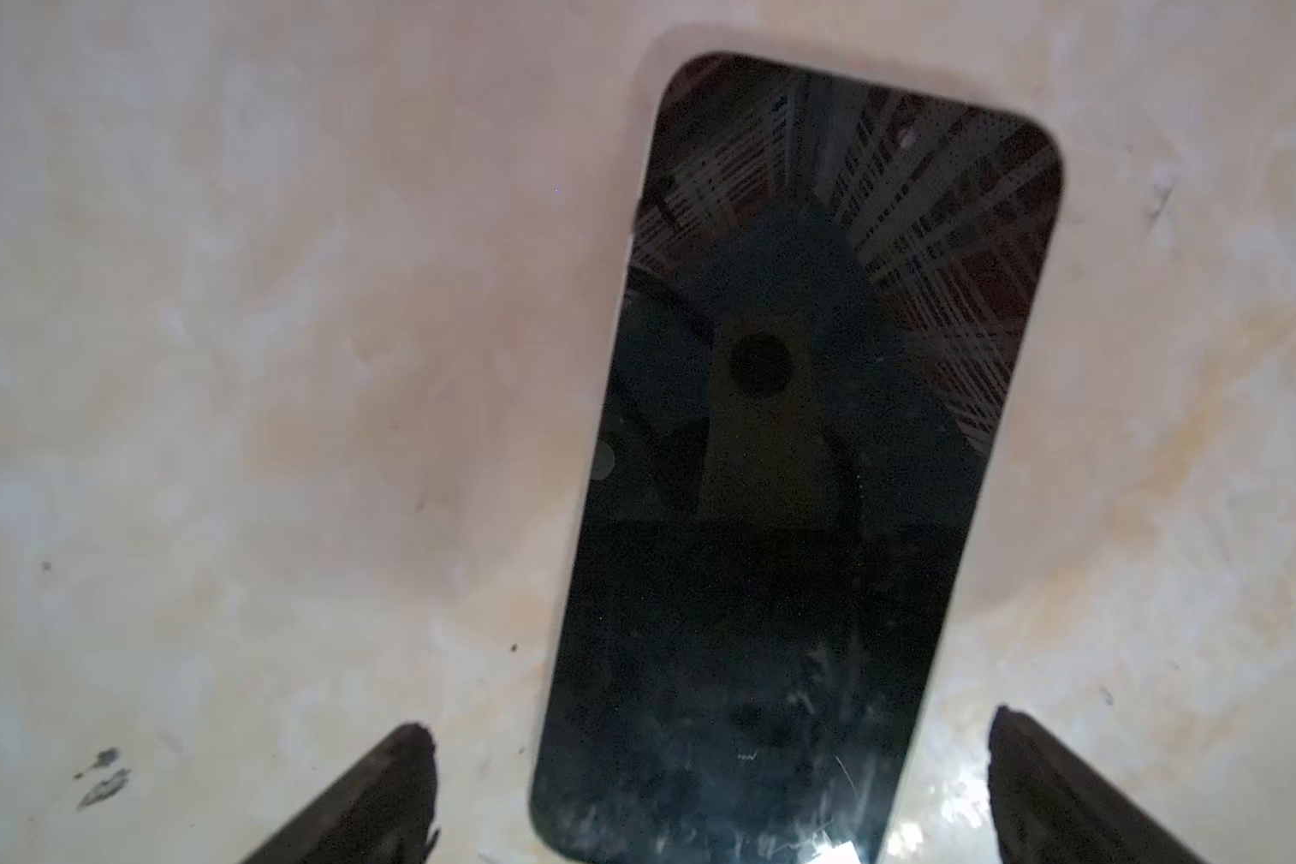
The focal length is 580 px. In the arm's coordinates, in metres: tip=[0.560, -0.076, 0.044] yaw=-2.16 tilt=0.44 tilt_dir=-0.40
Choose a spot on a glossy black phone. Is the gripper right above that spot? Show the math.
Glossy black phone: at (797, 488)
Where the gripper would land: (715, 699)
Offset right in the picture ~ 0.016 m
Offset up in the picture ~ 0.041 m
Picture right, in the arm's axes = (cos(yaw), sin(yaw)) = (cos(-2.16), sin(-2.16)) = (-0.556, -0.831)
Picture up, in the arm's axes = (-sin(yaw), cos(yaw)) = (0.831, -0.556)
Move = offset right * picture right + offset up * picture up = 0.016 * (-0.556, -0.831) + 0.041 * (0.831, -0.556) = (0.025, -0.036) m
Target = tip + move = (0.560, -0.076) + (0.025, -0.036) = (0.585, -0.112) m
Length of the move = sqrt(0.025**2 + (-0.036)**2) = 0.044 m
Lined up (within 0.02 m)? 0.044 >= 0.02, so no
